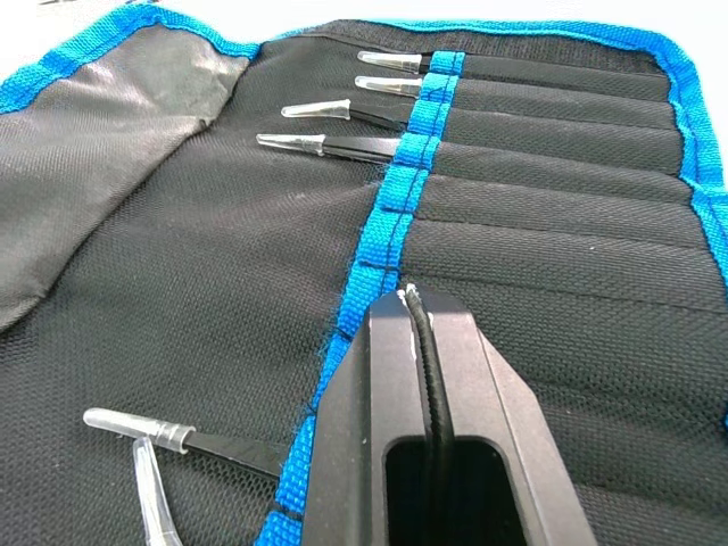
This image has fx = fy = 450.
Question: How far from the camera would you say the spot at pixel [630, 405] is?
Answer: It's roughly 8.8 centimetres from the lens.

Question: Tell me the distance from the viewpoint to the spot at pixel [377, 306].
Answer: It's about 8.1 centimetres away.

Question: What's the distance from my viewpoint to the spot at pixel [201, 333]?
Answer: Approximately 10.7 centimetres.

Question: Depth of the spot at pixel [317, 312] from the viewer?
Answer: Roughly 10.8 centimetres.

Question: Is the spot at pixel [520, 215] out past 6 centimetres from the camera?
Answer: Yes.

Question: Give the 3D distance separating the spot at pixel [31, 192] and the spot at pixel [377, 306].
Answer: It's about 10.6 centimetres.

